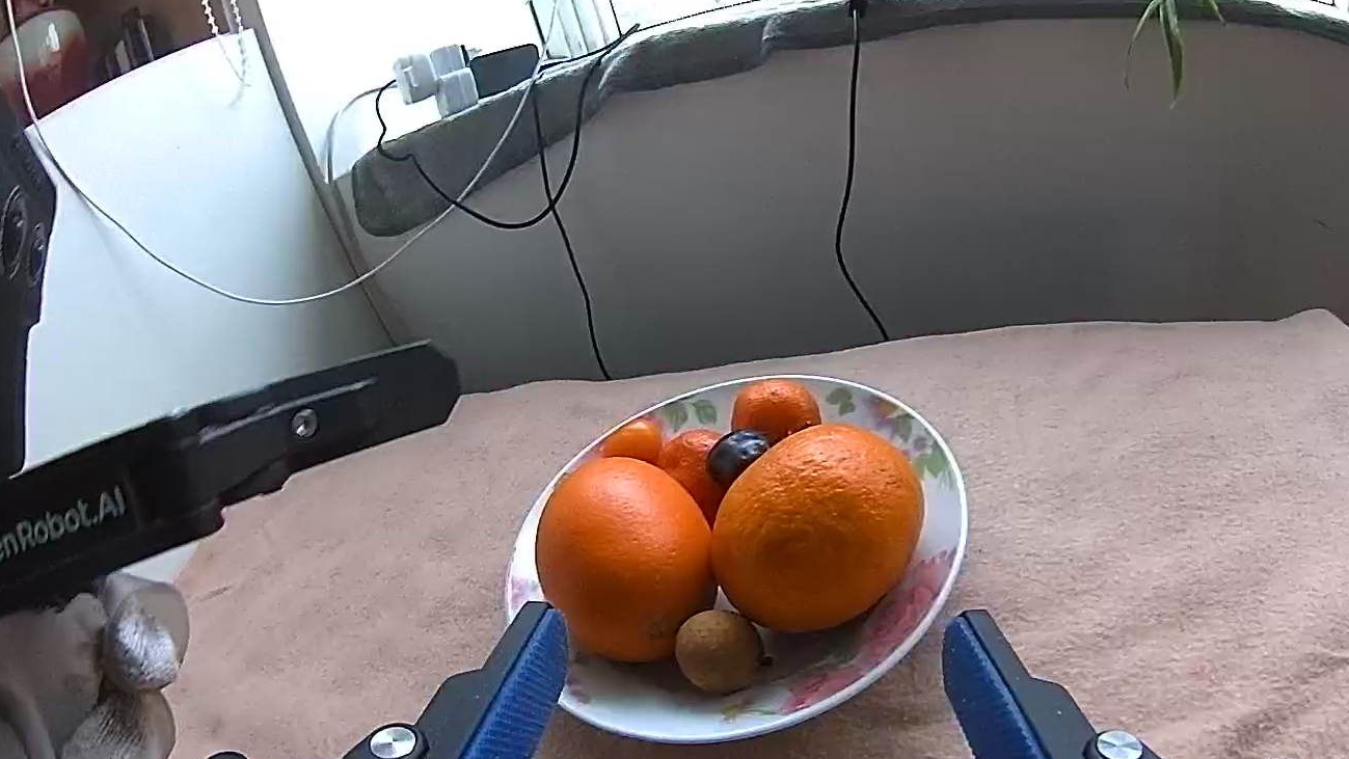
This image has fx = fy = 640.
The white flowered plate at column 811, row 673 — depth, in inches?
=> 7.5 in.
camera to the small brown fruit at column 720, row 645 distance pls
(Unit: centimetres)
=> 18.9 cm.
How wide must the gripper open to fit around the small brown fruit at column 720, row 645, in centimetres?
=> 2.7 cm.
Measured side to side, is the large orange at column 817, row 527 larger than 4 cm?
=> Yes.
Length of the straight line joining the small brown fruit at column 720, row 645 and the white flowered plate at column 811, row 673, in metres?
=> 0.030 m.
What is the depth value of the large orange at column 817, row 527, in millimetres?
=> 175 mm.
